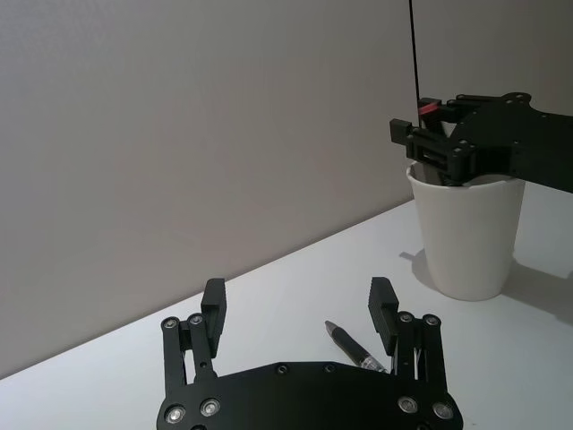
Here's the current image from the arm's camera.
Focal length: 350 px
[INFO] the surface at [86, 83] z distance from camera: 30.6 cm
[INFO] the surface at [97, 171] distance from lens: 33.2 cm
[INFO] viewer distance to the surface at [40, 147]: 30.8 cm
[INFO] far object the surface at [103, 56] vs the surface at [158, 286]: the surface at [158, 286]
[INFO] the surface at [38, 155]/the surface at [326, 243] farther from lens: the surface at [326, 243]
